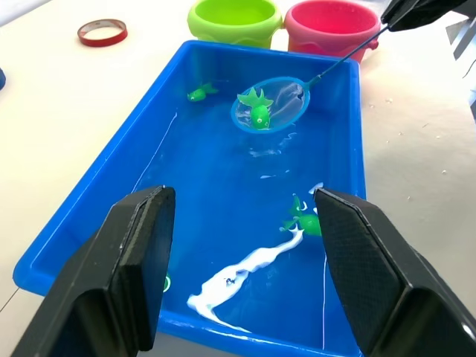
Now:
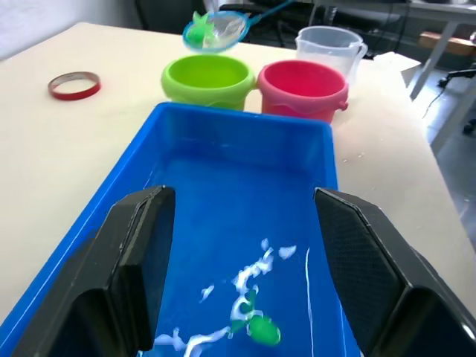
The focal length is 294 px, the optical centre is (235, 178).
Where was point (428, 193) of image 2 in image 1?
[458, 140]
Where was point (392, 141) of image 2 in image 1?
[424, 89]
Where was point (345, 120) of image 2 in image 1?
[375, 67]
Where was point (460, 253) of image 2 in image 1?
out of view
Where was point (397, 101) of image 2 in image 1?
[435, 49]
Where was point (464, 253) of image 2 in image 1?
out of view
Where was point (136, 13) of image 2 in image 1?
out of view
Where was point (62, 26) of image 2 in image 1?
out of view
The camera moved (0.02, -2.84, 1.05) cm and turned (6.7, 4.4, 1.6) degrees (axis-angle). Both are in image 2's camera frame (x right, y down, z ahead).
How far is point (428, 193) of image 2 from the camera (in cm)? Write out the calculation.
Match in image 1: (458, 140)
Lens distortion: too large to triangulate
Depth by eye ≈ 34.3 cm
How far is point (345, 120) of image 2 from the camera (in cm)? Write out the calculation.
Match in image 1: (375, 67)
Lens distortion: small
Without the rotation = (375, 67) rotated by (-6.7, -4.4, -1.6) degrees = (341, 104)
Shift in y = 104 - 120 = -16 px
Pixels from centre = 104 - 178 = -74 px
Depth = (focal length * move down - pixels from centre * move ahead) / shift = (294 * (-2.84) - (-74) * 1.05) / (-16) = (-834.96 - (-77.7)) / (-16) = -757.26 / (-16) = 47.3 cm
